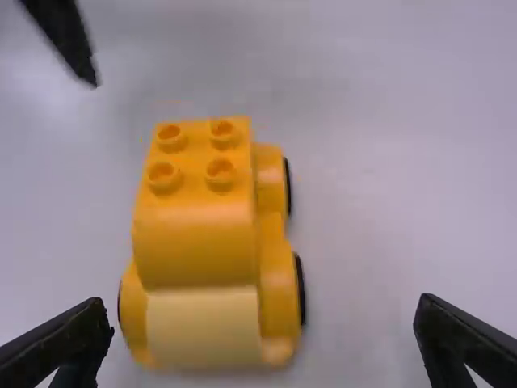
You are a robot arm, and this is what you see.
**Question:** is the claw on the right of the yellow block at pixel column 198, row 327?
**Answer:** Yep.

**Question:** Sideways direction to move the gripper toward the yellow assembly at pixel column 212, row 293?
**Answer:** Left.

